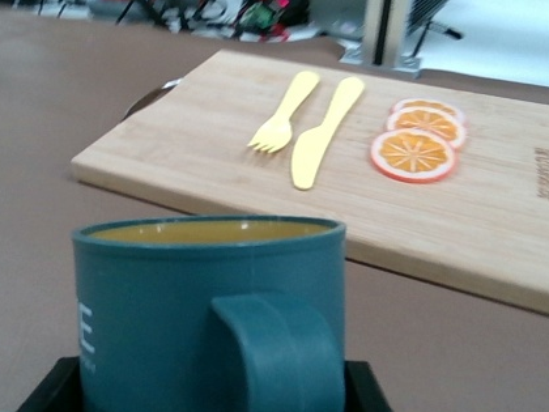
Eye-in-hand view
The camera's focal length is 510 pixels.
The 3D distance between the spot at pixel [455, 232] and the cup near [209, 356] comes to twenty-three centimetres.
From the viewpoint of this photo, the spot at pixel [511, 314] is twenty-seven centimetres away.
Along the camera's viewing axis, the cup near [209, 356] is eleven centimetres out.
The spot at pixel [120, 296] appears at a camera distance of eleven centimetres.
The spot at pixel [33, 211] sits thirty-three centimetres from the camera.
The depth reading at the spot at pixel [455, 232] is thirty centimetres.
